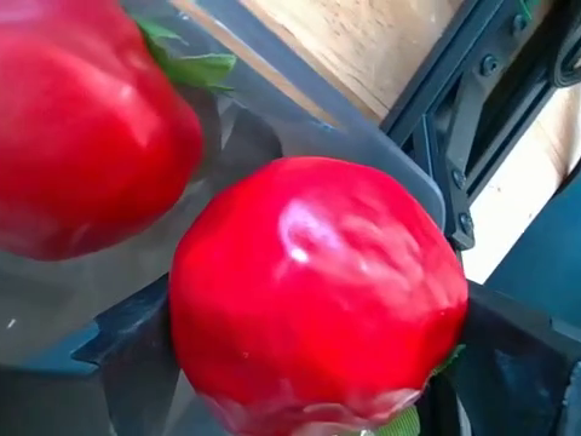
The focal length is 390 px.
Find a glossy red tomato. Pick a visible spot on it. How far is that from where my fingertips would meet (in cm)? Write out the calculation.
Where the fingertips would meet: pixel (317, 287), depth ≈ 10.9 cm
Glossy red tomato: pixel (318, 291), depth ≈ 7.4 cm
Ahead = object depth − fingertip depth = 7.4 − 10.9 = -3.5 cm
Right of the fingertips ≈ -0.3 cm
Down from the fingertips ≈ -0.5 cm
Distance = √(ahead² + right² + down²) = √((-3.5)² + (-0.3)² + (-0.5)²) = 3.5 cm
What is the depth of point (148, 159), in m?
0.08
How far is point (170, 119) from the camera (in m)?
0.08
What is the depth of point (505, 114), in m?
0.20
